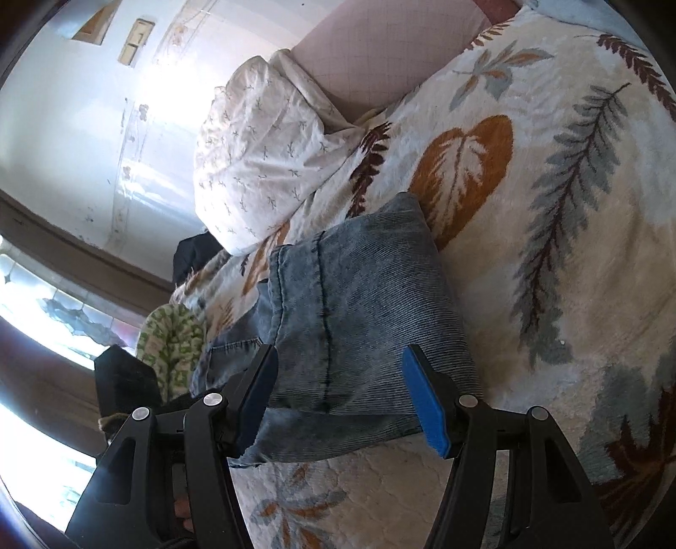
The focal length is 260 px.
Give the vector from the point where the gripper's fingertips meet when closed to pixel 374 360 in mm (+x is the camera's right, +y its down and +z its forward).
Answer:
(22, 11, 22)

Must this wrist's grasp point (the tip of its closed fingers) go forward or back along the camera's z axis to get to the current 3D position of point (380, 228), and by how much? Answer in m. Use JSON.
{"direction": "forward", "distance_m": 0.060}

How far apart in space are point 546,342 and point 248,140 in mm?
477

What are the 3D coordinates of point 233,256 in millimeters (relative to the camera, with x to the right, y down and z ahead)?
(-251, -61, 596)

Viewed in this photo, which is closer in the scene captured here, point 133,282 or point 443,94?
point 443,94

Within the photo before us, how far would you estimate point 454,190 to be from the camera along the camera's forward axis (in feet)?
0.626

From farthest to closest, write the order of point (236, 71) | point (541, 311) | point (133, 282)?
point (133, 282)
point (236, 71)
point (541, 311)

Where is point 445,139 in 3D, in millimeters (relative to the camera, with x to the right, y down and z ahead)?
(110, -143, 216)

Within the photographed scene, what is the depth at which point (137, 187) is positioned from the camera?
2.589 ft

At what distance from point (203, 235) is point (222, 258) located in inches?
3.96

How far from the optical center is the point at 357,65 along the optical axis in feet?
1.046

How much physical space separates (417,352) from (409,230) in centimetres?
10.3

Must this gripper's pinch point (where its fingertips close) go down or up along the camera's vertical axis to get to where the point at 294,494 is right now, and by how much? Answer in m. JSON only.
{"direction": "down", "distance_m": 0.161}

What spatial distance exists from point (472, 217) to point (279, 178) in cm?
32.4

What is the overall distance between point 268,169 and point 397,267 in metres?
0.320

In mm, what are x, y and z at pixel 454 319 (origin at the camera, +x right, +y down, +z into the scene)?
(65, 21, 132)

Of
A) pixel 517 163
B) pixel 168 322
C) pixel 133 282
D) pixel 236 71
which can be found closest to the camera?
pixel 517 163

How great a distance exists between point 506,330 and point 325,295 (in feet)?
0.435

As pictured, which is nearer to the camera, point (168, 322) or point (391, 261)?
point (391, 261)

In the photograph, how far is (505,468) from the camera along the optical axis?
8.3 centimetres

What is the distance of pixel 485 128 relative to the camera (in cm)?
18.0

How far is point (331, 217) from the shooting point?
12.70 inches

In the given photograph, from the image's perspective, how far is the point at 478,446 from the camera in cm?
5.1

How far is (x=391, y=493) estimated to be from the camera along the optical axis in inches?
4.89

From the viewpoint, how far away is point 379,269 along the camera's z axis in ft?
0.568

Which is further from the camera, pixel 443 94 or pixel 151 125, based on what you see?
pixel 151 125

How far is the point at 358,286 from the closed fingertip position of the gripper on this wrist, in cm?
6.4
